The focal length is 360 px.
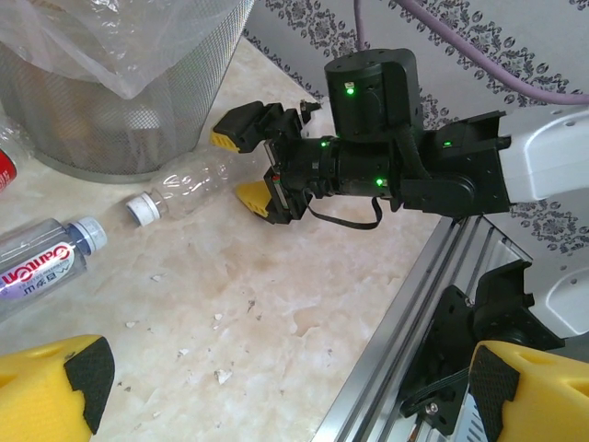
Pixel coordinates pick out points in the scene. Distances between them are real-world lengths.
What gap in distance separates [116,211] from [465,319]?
1.342 ft

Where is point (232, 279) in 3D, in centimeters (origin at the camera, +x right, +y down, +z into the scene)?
(-6.1, 6.0, 39.6)

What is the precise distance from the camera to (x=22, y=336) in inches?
11.46

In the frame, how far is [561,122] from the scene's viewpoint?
0.244 metres

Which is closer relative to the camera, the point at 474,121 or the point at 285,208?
the point at 474,121

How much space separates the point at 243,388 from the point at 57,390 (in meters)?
0.291

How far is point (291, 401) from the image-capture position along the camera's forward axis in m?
0.349

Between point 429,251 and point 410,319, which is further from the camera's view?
point 429,251

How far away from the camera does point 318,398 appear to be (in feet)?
1.187

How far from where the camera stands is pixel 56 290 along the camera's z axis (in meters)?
0.320

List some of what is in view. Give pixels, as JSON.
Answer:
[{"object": "clear bottle", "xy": [189, 184]}]

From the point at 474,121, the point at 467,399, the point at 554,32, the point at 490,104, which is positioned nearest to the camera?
the point at 474,121

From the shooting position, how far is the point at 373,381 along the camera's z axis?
398mm

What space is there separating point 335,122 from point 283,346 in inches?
9.00

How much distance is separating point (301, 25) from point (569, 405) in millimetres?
745

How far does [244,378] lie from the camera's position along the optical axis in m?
0.344

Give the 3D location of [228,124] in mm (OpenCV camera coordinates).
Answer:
(-59, -98, 359)

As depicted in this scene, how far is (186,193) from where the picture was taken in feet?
1.292
